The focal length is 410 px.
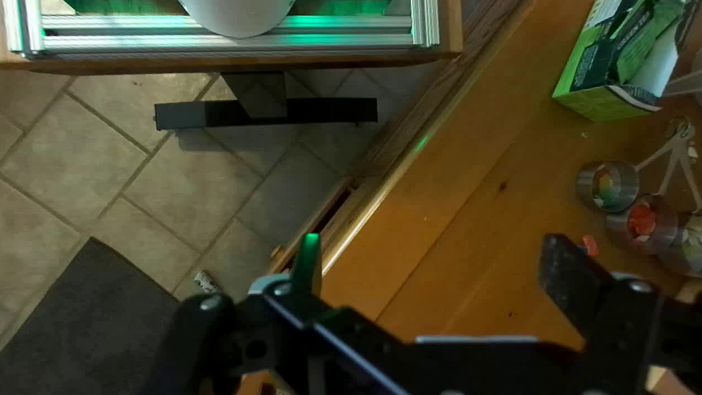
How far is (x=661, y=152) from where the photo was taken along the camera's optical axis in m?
0.491

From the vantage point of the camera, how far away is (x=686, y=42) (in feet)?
1.631

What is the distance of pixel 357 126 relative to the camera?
4.329 feet

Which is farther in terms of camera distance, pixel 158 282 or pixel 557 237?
pixel 158 282

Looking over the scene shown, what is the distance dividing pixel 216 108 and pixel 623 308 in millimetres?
1237

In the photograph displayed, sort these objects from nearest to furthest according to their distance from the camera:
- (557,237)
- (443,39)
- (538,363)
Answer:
(538,363) < (557,237) < (443,39)

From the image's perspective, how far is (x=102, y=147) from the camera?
1.230 meters

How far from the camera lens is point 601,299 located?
12.2 cm

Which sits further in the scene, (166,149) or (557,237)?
(166,149)

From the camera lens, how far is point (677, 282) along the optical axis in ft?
1.715

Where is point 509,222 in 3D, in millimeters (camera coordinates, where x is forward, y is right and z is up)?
(487, 190, -30)

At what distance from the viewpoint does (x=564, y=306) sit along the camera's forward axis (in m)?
0.141

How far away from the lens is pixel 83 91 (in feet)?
3.991

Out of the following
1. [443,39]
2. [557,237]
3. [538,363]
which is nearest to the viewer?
[538,363]

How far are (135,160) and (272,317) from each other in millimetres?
1305

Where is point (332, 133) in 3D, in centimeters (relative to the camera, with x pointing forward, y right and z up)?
(131.1, -5.8, 20.5)

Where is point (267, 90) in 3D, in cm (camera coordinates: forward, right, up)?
(95.0, -19.3, 24.9)

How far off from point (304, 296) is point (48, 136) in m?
1.419

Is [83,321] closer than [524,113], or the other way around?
[524,113]

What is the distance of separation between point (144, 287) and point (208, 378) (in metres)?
1.341

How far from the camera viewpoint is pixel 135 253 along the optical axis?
4.117 ft

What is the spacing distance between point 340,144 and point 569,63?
886 mm

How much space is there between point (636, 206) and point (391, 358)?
20.67 inches
